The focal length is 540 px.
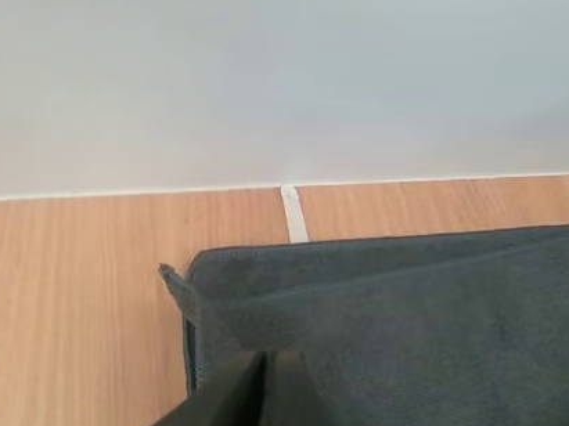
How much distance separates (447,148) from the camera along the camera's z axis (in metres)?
0.316

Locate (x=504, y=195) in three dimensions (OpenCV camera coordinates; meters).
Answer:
(0.148, -0.012, 0.352)

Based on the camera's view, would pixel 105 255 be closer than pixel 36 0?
No

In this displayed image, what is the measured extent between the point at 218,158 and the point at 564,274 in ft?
0.734

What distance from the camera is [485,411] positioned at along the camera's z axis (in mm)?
273

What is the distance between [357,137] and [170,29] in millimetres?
121

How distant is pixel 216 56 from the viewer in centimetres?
21.9

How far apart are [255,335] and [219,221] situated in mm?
69

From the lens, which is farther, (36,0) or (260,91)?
(260,91)

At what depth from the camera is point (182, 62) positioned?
221 mm

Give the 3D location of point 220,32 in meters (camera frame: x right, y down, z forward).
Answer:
(-0.024, -0.068, 0.208)

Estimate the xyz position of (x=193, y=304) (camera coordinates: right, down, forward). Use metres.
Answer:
(-0.046, 0.047, 0.274)

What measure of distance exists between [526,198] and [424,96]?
0.460ft

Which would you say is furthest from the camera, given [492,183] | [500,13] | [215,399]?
[492,183]

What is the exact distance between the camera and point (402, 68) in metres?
0.242

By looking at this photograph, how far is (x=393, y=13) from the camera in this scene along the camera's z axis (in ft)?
0.691

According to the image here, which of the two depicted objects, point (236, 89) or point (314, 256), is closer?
point (236, 89)

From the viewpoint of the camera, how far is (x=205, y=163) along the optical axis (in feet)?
0.957

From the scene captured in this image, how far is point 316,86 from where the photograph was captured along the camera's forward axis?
24.5 cm

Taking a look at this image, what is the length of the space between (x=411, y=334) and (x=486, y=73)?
140 millimetres

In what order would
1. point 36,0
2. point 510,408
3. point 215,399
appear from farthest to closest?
point 510,408
point 36,0
point 215,399

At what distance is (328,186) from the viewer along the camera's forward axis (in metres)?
0.330
